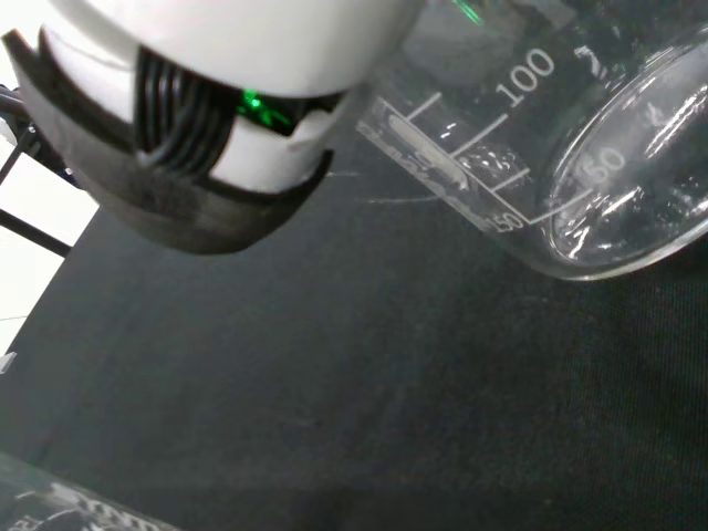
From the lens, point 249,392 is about 9 inches away.
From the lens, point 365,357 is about 8 inches away.
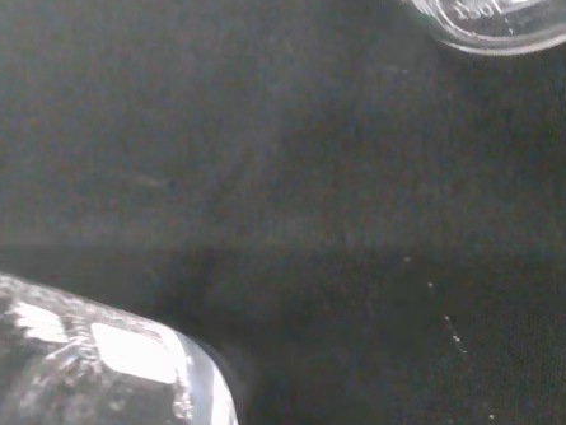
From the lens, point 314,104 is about 8 inches away.
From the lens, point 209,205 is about 8 inches away.
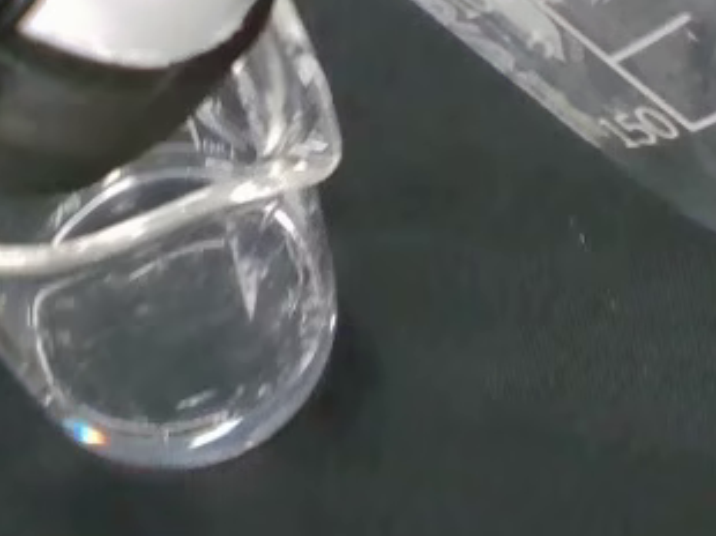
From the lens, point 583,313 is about 11 inches away.
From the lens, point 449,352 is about 11 inches away.
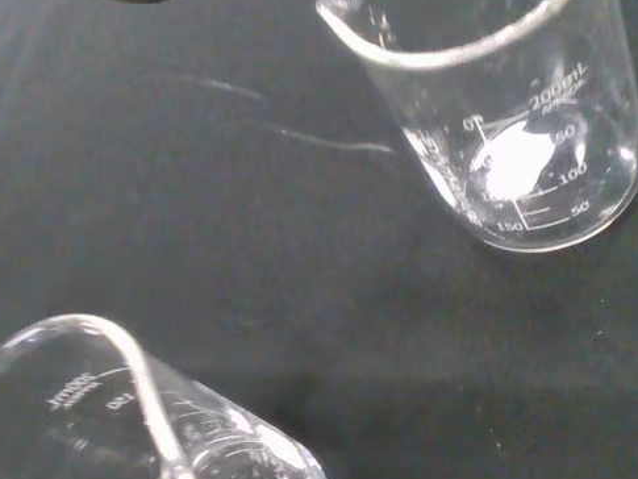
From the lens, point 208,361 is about 12 inches away.
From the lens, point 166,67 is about 16 inches away.
